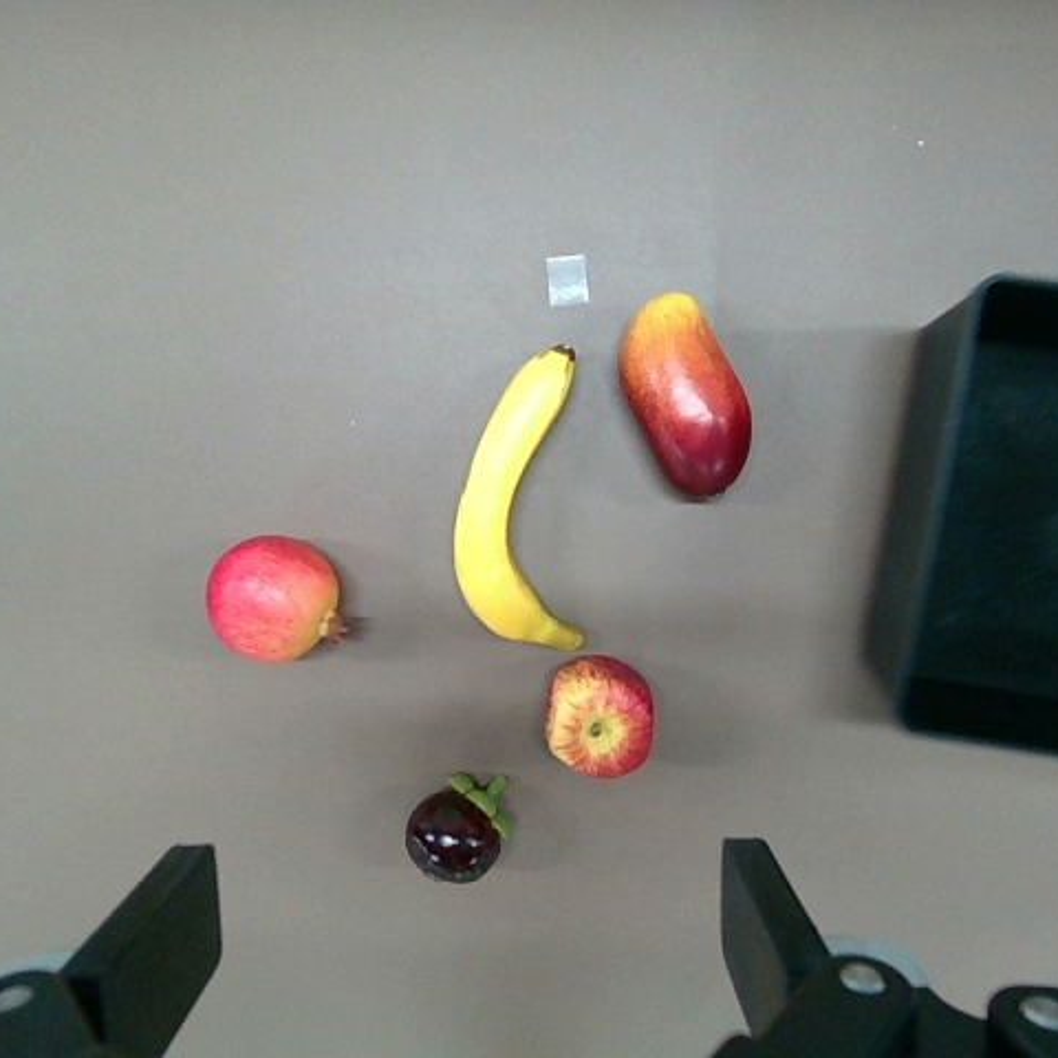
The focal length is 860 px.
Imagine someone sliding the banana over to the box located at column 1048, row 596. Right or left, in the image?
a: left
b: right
b
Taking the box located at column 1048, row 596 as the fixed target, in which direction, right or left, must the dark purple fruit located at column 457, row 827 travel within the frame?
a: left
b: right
b
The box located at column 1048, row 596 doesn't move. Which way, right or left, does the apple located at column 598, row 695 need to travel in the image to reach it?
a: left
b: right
b
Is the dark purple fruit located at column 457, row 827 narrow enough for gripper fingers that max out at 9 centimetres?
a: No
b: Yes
b
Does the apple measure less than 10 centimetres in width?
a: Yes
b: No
a
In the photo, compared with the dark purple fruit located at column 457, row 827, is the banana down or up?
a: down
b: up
b
